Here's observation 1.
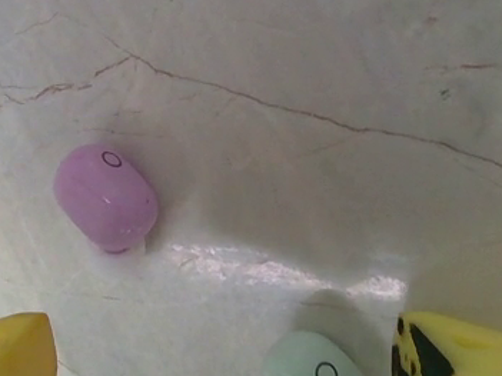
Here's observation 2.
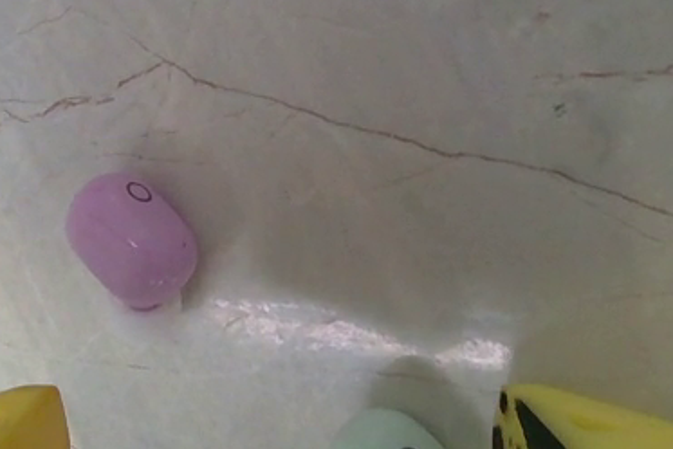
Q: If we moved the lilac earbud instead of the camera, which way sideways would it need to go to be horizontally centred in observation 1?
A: right
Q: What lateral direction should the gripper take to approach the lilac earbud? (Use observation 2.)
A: left
